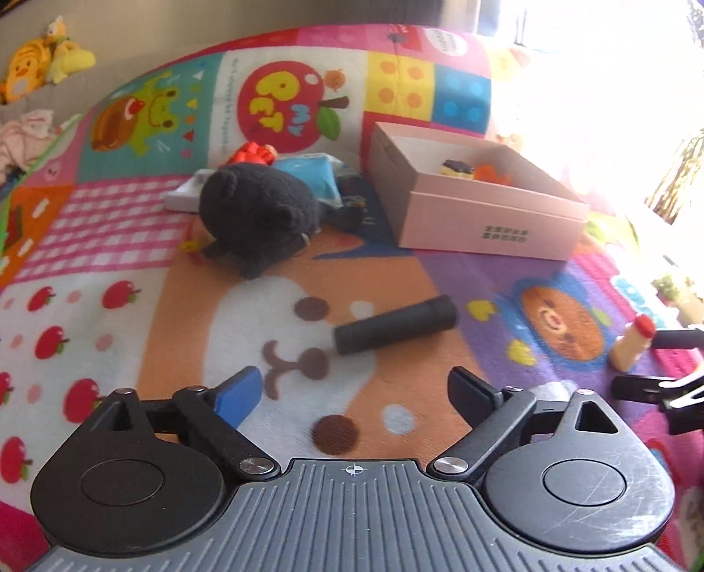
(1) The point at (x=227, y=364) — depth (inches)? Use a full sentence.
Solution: Along the camera's viewing axis, the point at (x=227, y=364) is 6.7 inches out.
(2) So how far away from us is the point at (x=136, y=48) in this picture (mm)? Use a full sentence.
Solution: The point at (x=136, y=48) is at a depth of 755 millimetres.
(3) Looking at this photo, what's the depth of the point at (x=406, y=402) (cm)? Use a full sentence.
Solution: Looking through the camera, the point at (x=406, y=402) is about 16.5 centimetres away.
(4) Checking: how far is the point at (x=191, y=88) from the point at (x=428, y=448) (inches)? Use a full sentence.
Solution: The point at (x=191, y=88) and the point at (x=428, y=448) are 18.3 inches apart.
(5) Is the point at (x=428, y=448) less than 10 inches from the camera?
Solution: Yes
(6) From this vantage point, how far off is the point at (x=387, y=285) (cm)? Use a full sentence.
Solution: In this image, the depth of the point at (x=387, y=285) is roughly 23.7 centimetres.
